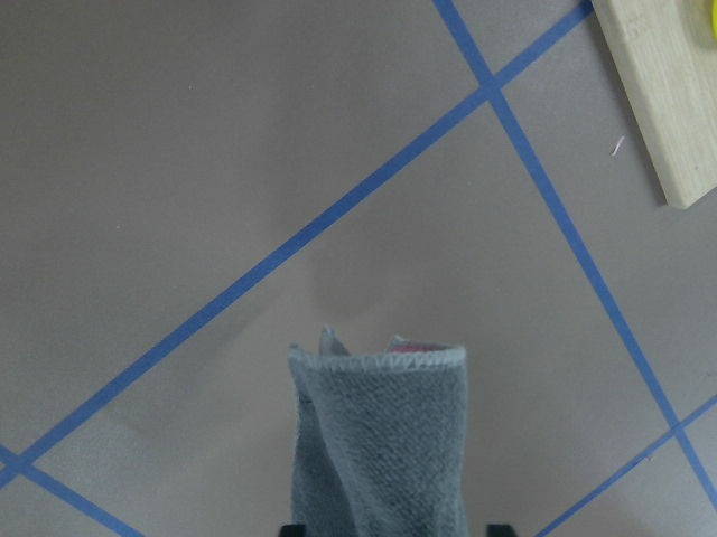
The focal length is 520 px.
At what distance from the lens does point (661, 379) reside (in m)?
0.47

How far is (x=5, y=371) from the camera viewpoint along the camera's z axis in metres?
0.32

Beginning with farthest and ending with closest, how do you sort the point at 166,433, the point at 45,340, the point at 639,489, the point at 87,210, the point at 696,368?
the point at 639,489 → the point at 696,368 → the point at 166,433 → the point at 45,340 → the point at 87,210

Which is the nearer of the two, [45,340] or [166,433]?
[45,340]

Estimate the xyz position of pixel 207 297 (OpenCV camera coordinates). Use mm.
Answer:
(-97, 16, 335)

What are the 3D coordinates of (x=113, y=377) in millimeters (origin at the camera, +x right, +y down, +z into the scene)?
(-159, 69, 338)

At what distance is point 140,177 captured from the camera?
0.30 meters

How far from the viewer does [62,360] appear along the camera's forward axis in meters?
0.33

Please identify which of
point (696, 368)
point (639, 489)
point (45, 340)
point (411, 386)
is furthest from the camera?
point (639, 489)

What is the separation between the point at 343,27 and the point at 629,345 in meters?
0.35

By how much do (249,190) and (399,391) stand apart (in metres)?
0.20

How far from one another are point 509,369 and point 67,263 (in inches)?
12.80

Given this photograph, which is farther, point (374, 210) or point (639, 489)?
point (639, 489)

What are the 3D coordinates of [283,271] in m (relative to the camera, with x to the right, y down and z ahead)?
(-0.049, 0.000, 0.342)

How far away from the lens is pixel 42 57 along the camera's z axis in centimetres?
26.6

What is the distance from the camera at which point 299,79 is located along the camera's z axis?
0.990ft

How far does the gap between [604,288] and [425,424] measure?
0.31 meters

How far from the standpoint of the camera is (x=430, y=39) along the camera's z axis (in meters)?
0.31

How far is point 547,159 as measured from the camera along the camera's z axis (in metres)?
0.36

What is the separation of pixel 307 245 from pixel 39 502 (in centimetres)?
25.8

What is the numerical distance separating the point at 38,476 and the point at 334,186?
27.9 cm

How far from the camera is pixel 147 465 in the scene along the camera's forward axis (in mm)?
368
